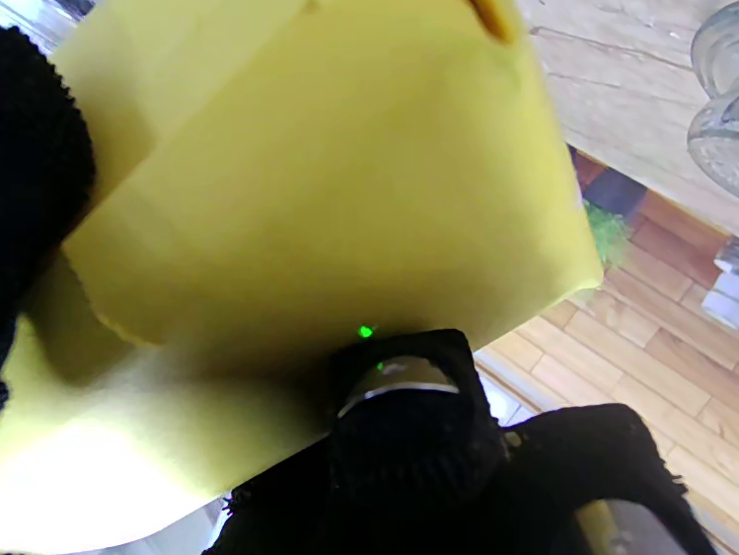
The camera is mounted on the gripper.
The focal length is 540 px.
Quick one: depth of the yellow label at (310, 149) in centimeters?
7.4 centimeters

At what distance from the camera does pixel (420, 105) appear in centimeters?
7.4 centimeters

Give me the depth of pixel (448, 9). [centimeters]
6.8 centimeters

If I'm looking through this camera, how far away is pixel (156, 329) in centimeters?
8.2 centimeters

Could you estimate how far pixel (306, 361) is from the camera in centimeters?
9.6 centimeters

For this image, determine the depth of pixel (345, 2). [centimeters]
6.6 centimeters

